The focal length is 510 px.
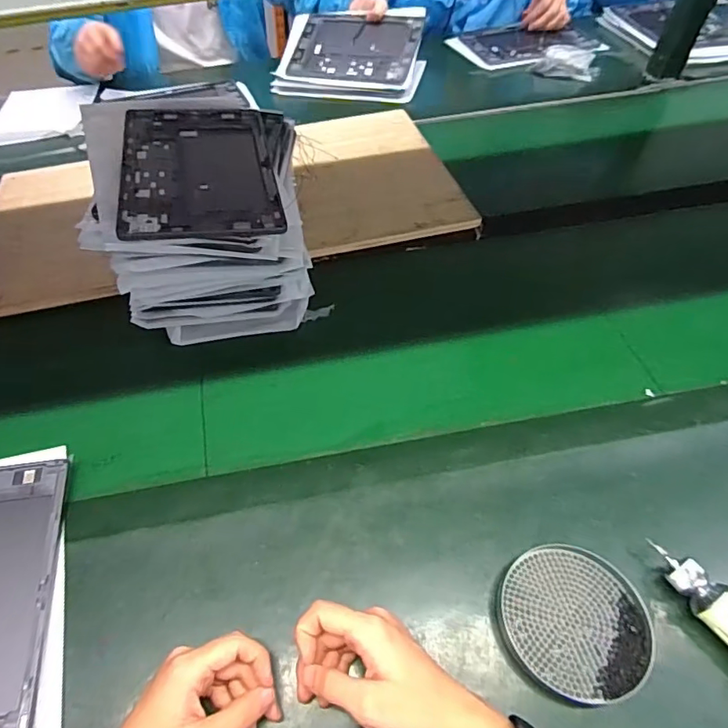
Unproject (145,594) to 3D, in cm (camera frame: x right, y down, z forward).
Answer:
(-19.7, 20.5, 43.2)

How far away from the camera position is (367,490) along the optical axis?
0.504 metres

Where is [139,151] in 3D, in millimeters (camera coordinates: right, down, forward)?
(-264, -246, 555)

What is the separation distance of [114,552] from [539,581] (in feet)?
1.249

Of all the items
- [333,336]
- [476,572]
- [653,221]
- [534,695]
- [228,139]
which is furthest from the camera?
[653,221]

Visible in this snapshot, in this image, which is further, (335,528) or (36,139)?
(36,139)

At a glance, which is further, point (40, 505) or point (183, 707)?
point (40, 505)

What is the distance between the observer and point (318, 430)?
58.4cm

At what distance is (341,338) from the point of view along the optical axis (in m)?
0.735

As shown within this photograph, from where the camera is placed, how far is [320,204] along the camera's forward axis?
2.399 feet

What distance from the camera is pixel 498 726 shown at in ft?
1.180

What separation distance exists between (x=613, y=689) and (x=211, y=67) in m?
1.375

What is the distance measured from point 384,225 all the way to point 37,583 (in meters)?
0.596

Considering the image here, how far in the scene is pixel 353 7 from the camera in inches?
41.37

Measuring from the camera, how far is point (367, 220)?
73.6 cm

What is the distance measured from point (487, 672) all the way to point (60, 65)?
129.5 centimetres

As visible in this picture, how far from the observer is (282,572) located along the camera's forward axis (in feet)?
1.478

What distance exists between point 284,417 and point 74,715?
1.060 feet

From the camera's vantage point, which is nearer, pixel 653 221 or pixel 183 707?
pixel 183 707

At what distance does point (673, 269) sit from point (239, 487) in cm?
74.0

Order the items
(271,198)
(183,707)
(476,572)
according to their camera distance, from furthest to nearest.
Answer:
(271,198), (476,572), (183,707)

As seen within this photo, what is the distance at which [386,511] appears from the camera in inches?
19.36

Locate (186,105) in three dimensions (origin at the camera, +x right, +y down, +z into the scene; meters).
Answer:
(-0.241, -0.345, 0.647)
